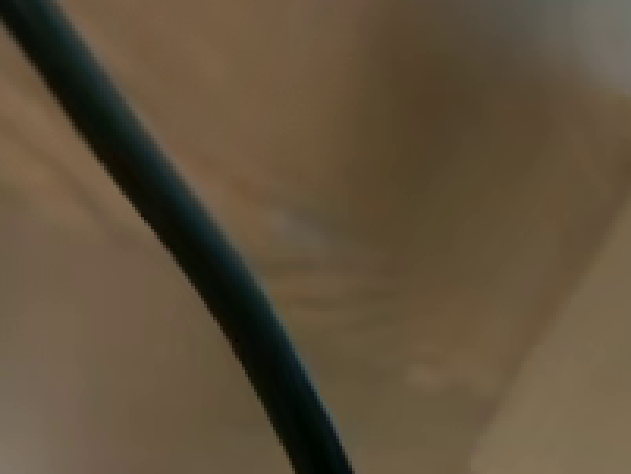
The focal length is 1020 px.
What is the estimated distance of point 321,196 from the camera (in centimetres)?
54.2

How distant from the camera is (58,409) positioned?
452 millimetres

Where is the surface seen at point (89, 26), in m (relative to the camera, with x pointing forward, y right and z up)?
(0.366, -0.078, 0.073)

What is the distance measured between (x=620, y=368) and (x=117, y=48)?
0.70m

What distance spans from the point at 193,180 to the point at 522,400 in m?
0.61

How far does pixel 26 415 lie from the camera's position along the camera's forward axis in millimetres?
437

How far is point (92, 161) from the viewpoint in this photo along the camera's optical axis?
0.40 metres

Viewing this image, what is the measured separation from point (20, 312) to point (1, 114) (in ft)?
0.29

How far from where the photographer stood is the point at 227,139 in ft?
1.50

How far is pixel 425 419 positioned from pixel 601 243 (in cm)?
28.5

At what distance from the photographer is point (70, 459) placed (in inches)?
18.72

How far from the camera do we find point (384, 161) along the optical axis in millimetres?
577

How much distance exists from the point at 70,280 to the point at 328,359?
253 millimetres

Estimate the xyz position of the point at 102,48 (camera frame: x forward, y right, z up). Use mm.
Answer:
(376, -76, 67)

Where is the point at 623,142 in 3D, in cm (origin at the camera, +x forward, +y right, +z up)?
(90.4, 27.5, 8.3)

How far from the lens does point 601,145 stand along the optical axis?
0.86 meters

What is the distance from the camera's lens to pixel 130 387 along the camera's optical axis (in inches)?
19.18
